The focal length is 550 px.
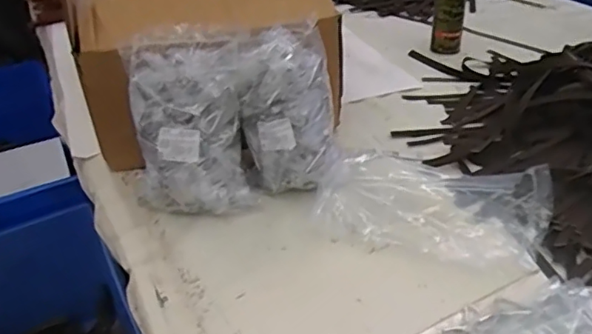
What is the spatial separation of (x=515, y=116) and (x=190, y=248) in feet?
1.860

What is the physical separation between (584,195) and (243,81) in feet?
1.539

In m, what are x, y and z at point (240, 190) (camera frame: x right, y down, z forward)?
(-0.075, 0.032, 0.751)

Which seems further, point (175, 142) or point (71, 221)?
point (71, 221)

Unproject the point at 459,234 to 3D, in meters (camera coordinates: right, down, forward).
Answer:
(0.206, 0.085, 0.696)

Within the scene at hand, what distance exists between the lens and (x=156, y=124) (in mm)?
698

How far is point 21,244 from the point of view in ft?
4.523

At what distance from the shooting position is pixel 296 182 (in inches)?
29.82

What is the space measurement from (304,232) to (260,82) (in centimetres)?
20.0

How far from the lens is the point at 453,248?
0.676m

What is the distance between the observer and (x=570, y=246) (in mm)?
658

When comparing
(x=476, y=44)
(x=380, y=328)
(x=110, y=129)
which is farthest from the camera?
(x=476, y=44)

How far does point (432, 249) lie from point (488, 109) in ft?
1.269

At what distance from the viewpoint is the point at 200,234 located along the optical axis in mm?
711

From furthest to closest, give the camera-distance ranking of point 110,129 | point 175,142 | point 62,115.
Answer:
point 62,115 → point 110,129 → point 175,142

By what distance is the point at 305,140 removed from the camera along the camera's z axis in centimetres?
73.6

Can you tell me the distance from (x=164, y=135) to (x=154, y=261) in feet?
0.499

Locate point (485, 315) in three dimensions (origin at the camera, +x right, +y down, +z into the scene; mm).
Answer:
(201, 157, 587)

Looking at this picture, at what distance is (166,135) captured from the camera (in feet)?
2.270

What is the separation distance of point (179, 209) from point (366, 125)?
0.349 meters

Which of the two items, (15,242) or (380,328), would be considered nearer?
(380,328)

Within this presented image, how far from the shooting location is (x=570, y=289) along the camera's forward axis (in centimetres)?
59.6

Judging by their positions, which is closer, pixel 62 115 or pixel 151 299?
pixel 151 299
